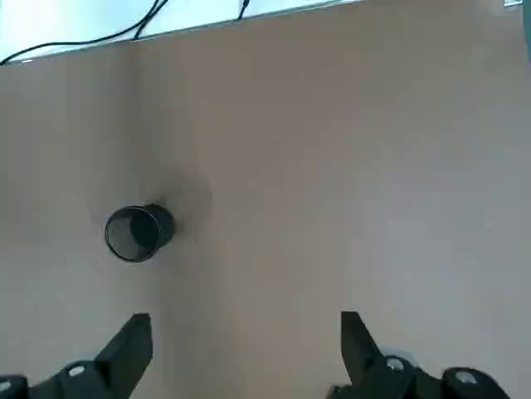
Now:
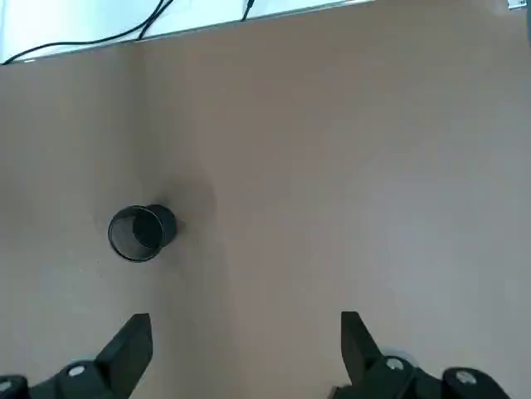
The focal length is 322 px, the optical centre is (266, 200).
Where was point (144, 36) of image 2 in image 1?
[140, 36]
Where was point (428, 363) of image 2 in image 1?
[427, 362]
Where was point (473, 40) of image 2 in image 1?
[469, 38]
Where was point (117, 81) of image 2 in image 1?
[113, 81]
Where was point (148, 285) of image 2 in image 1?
[146, 285]
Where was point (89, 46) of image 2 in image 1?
[85, 46]
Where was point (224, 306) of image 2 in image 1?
[222, 305]
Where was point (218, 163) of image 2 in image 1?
[215, 162]
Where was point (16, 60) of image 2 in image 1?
[13, 60]
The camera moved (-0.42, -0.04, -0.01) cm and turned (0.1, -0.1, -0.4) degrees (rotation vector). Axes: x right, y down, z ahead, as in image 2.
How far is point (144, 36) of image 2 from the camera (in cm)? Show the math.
Match in image 1: (140, 36)
Lens distortion: small
Without the rotation = (140, 36) rotated by (-0.1, 0.1, 0.4) degrees = (142, 36)
Shift in x = 142 - 144 = -2 px, too small to triangulate
Depth ≈ 59.2 cm
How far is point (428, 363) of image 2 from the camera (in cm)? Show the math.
Match in image 1: (427, 362)
Lens distortion: small
Without the rotation = (427, 362) rotated by (-0.1, 0.1, 0.4) degrees = (427, 364)
Shift in x = 427 - 428 = -1 px, too small to triangulate
Depth ≈ 62.2 cm
